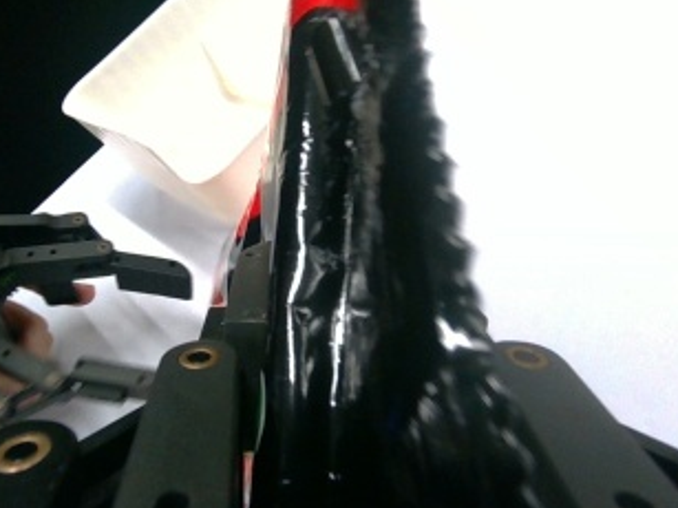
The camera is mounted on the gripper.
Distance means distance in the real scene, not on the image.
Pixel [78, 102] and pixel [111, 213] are 0.090 metres apart.
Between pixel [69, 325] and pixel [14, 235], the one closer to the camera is pixel [14, 235].
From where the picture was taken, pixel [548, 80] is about 0.285 metres away.
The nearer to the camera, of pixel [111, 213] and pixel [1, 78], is pixel [111, 213].
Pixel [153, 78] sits 0.351 metres from the camera.
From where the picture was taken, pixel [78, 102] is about 0.316 metres away.
